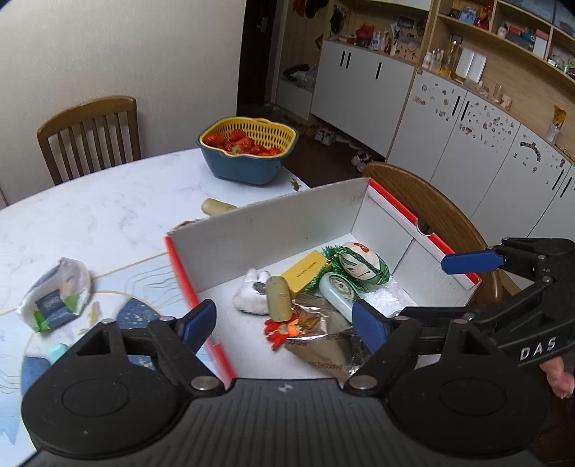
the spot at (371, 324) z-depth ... 4.6 inches
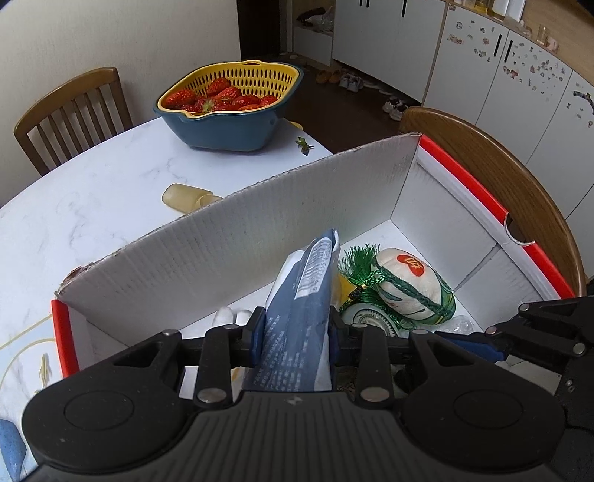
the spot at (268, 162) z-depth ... 13.1 inches
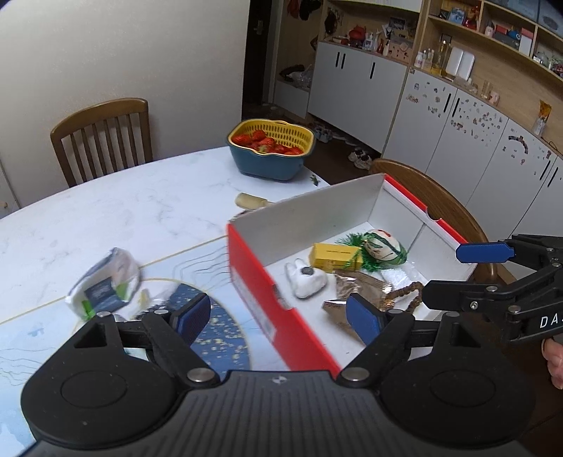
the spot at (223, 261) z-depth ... 15.2 inches
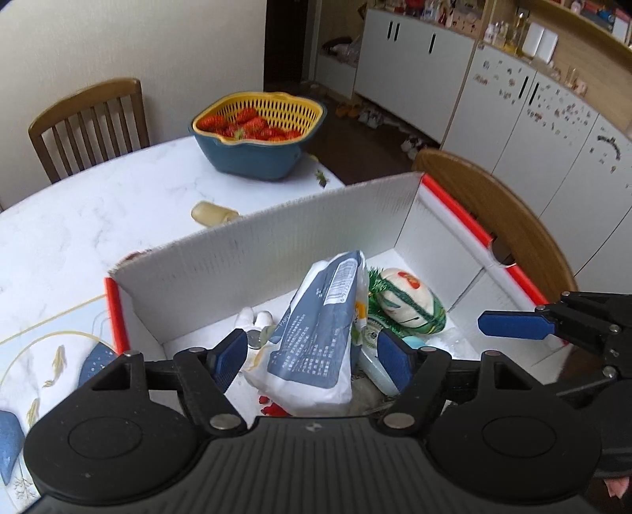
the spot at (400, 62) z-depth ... 67.7 inches
